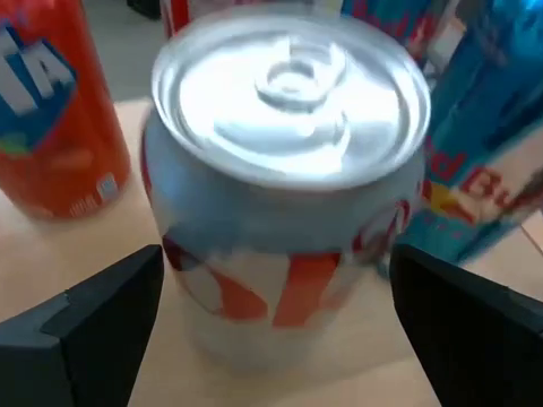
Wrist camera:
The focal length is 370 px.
(1) How far sideways must you move the gripper to be aligned with the silver can at column 284, row 169?
Solution: 0.004 meters left
(2) Homework: in the wrist camera image, how far above or below the gripper axis is the silver can at column 284, row 169?
Solution: 0.038 meters up
